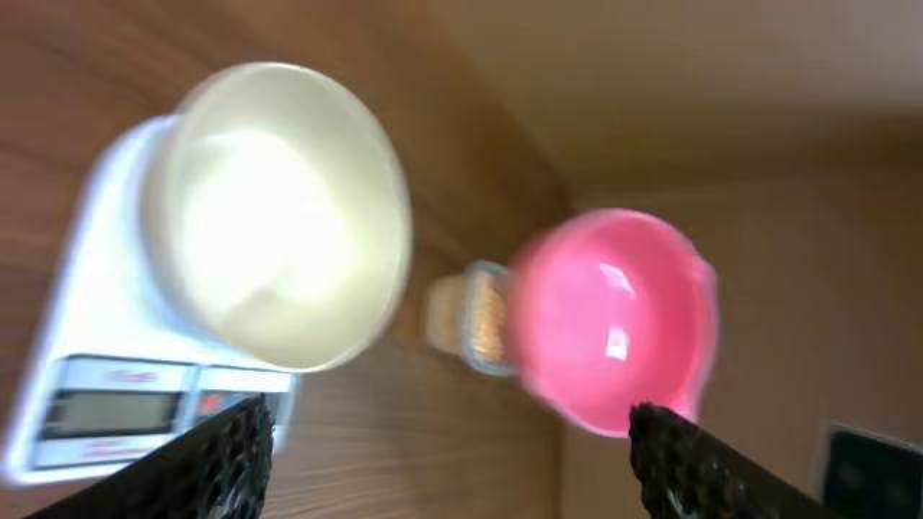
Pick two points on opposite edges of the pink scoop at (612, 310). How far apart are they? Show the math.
Real span ≈ 7.2 cm
Edges: (612, 209), (612, 436)
Span in pixels = 436 - 209 = 227 px
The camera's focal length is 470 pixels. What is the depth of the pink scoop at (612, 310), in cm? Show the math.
Depth = focal length * real span / span in pixels = 470 * 7.2 / 227 = 14.9 cm
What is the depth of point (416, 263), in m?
0.513
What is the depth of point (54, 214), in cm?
24.1
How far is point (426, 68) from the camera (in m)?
0.545
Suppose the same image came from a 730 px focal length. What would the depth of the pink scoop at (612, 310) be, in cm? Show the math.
Depth = focal length * real span / span in pixels = 730 * 7.2 / 227 = 23.2 cm
